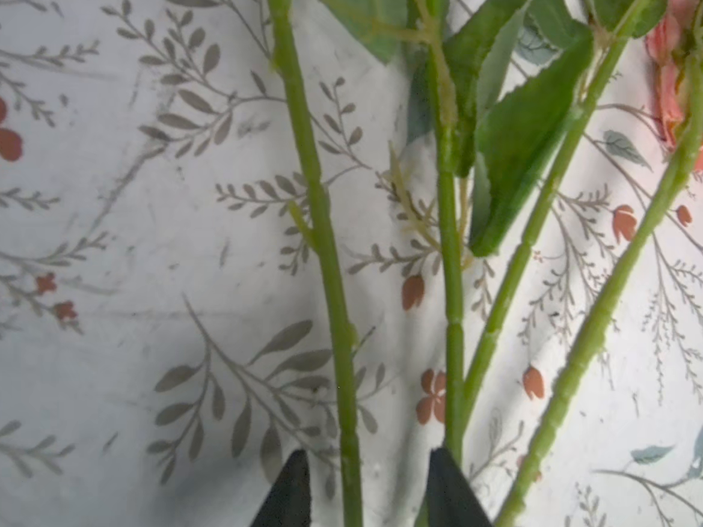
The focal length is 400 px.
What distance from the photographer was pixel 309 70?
0.111 meters

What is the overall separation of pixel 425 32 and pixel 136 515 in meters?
0.134

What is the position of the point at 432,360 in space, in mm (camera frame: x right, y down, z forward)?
(25, 27, 125)

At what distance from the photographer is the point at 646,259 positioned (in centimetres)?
16.4

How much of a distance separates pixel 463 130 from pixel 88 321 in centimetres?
9.8

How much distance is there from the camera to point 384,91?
0.391 feet

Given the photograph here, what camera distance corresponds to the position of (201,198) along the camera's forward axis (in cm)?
10.1

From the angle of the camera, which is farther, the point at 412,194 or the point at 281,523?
the point at 412,194

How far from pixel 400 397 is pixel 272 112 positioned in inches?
3.29

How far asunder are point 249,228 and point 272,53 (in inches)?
1.76

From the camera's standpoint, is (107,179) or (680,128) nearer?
(107,179)

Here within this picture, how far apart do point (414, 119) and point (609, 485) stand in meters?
0.147

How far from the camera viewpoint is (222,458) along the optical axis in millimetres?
102

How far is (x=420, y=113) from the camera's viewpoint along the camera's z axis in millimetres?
124

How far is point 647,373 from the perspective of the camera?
6.41 inches

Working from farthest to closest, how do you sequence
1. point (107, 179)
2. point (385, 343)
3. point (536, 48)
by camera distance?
point (536, 48), point (385, 343), point (107, 179)

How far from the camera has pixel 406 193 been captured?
0.399ft

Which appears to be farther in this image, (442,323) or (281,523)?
(442,323)

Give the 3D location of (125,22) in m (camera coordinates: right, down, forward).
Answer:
(-0.053, -0.053, 0.095)

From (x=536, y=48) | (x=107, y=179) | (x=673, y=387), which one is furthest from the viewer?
(x=673, y=387)

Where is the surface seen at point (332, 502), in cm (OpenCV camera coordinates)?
(-0.5, 6.0, 11.2)

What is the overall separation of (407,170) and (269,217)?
0.145 feet

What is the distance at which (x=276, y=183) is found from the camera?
0.107 meters
